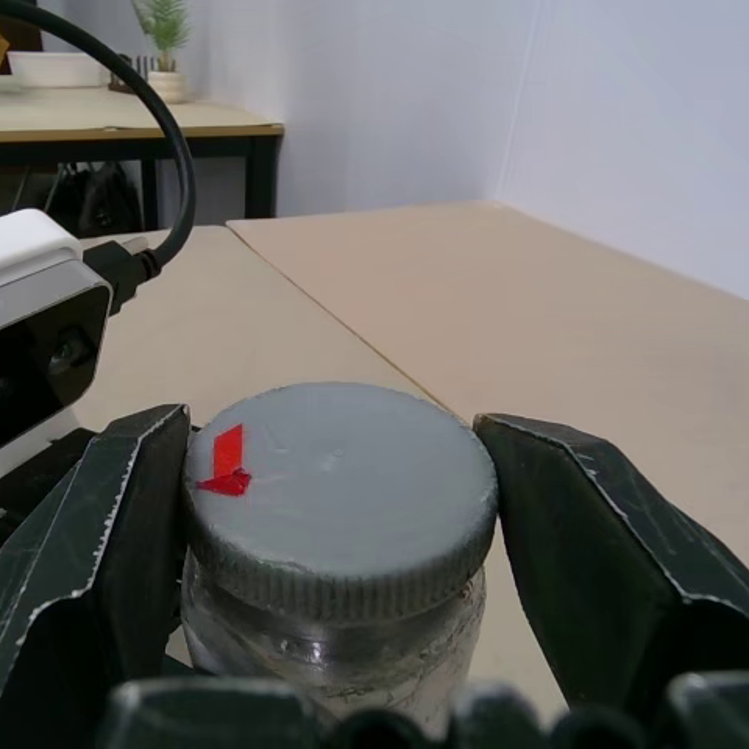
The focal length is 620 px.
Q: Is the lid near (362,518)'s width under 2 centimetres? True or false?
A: false
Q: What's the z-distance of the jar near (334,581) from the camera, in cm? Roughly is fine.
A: 7
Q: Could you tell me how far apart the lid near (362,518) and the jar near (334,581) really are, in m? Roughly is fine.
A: 0.01
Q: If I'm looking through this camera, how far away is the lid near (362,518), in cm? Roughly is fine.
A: 8
